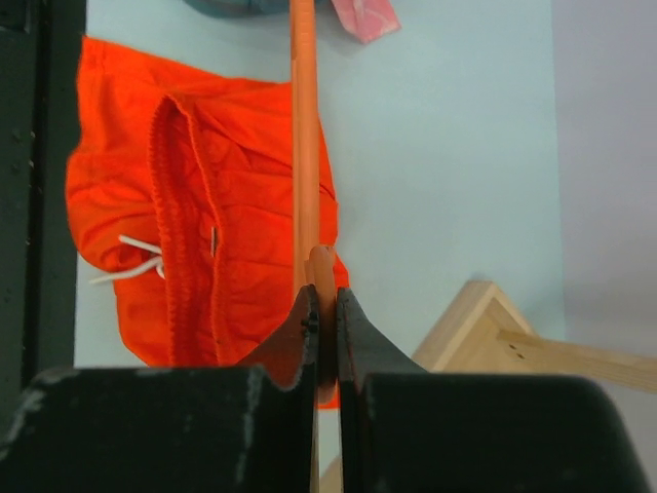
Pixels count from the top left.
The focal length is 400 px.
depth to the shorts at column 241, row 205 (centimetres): 44.8
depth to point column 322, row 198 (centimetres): 47.7
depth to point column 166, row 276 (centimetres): 37.7
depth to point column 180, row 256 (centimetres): 39.2
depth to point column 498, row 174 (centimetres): 62.5
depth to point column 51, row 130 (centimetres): 40.8
